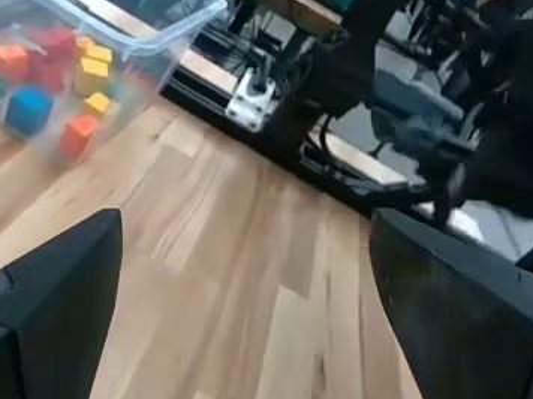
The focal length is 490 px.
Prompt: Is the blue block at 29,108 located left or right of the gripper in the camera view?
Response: Left

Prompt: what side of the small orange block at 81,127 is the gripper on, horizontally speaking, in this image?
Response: Right

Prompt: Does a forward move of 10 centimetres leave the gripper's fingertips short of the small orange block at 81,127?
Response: Yes

